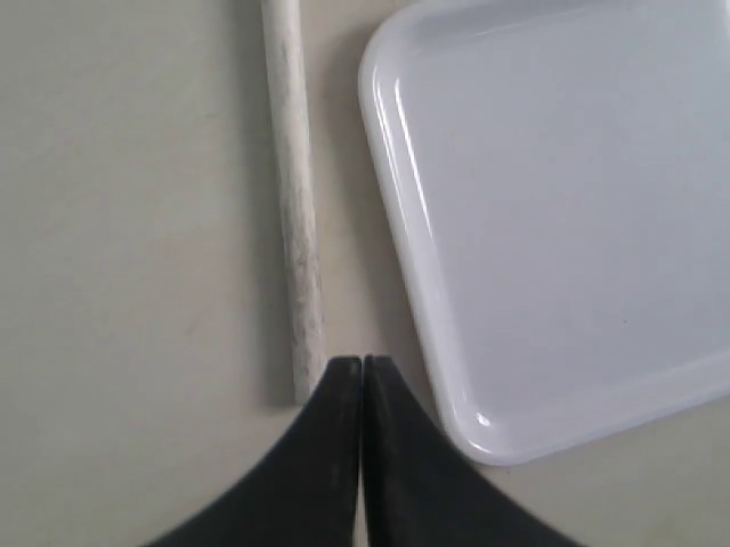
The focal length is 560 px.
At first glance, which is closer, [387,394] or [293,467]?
[293,467]

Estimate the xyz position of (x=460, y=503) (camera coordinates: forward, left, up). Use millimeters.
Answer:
(68, -12, -30)

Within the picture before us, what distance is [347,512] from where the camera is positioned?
0.217ft

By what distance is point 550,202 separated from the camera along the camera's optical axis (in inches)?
9.47

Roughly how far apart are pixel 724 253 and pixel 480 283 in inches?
4.50

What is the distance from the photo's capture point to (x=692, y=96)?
9.64 inches

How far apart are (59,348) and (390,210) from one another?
0.139 meters

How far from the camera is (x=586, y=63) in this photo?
0.774 ft

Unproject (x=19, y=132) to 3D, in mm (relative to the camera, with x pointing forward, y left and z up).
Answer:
(208, 125, 42)

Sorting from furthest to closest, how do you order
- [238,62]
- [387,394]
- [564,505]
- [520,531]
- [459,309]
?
[564,505] > [459,309] > [238,62] > [387,394] > [520,531]

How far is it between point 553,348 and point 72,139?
0.699 feet

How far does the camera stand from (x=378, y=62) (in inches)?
8.54

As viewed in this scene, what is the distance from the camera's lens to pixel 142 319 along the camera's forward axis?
0.728ft

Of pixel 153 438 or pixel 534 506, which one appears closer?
pixel 153 438

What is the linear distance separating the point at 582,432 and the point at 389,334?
100 millimetres

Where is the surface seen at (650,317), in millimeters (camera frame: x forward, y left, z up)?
(254, -129, -31)

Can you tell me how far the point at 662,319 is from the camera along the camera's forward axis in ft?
0.835

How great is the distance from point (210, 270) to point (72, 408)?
76 mm

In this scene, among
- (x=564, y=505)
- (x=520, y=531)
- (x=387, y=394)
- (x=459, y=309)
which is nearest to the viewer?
(x=520, y=531)

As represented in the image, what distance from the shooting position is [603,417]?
0.255 m

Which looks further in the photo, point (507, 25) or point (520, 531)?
point (507, 25)

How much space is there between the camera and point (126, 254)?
0.716 feet
